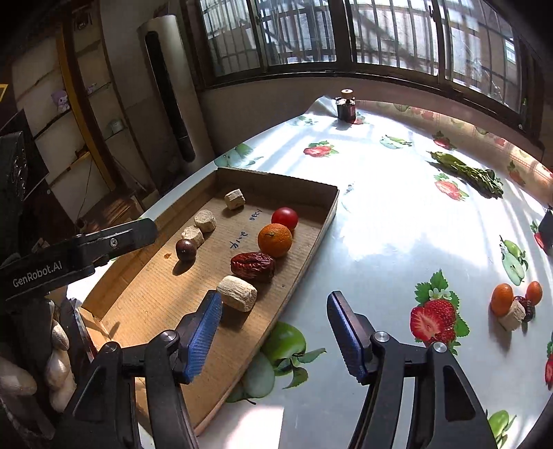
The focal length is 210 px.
depth from camera for pixel column 303, row 56
Measure in inches. Just the number.
42.1
Tell me which of pixel column 272, row 218 and pixel column 145, row 103 is more distant from the lens.
pixel column 145, row 103
What's the z-distance of pixel column 174, row 308 from the camera in inches? Just the number.
7.9
How far is pixel column 174, row 308 located from pixel column 145, row 103 in inches? Just the number.
76.9
In this image, which is closer: pixel column 180, row 97 or pixel column 272, row 357?
pixel column 272, row 357
What distance separates pixel column 232, row 70 from pixel column 272, row 218 in inches? Just the number.
79.2
Find the real distance, not the image one, between pixel column 272, row 357 and pixel column 180, row 97. Measure in inches. Just the number.
75.4
